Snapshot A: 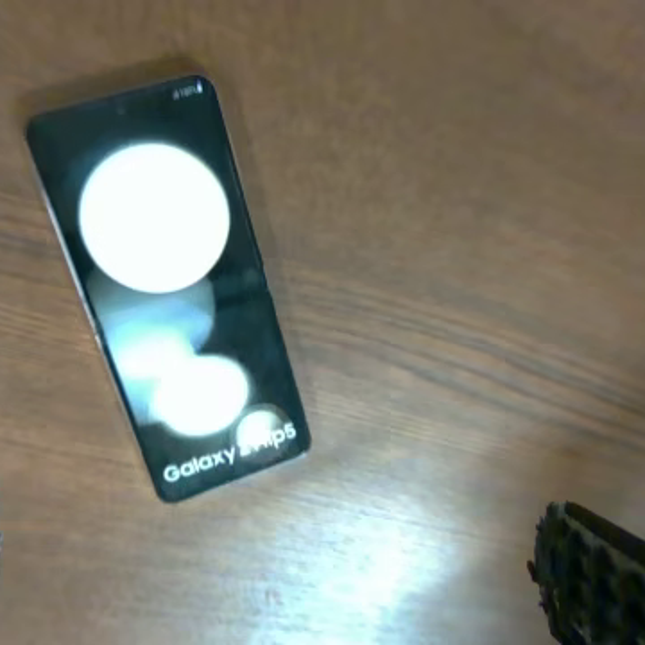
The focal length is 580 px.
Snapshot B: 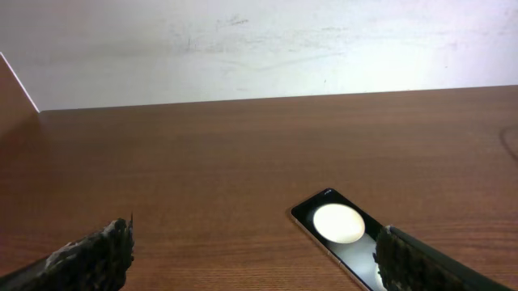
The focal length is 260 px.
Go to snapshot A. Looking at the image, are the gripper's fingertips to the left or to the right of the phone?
Right.

